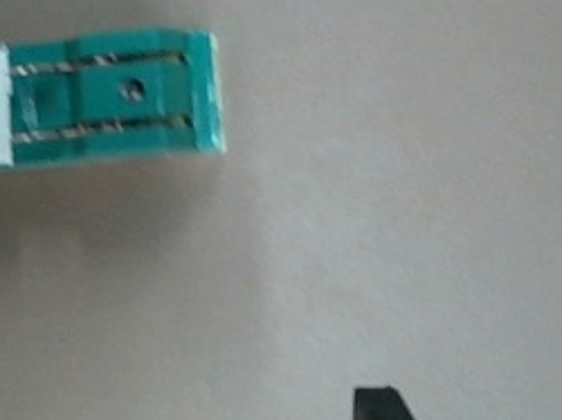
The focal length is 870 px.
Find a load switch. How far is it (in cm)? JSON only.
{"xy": [104, 102], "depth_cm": 28.8}
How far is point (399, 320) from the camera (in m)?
0.33
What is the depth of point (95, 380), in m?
0.33
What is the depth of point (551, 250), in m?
0.33
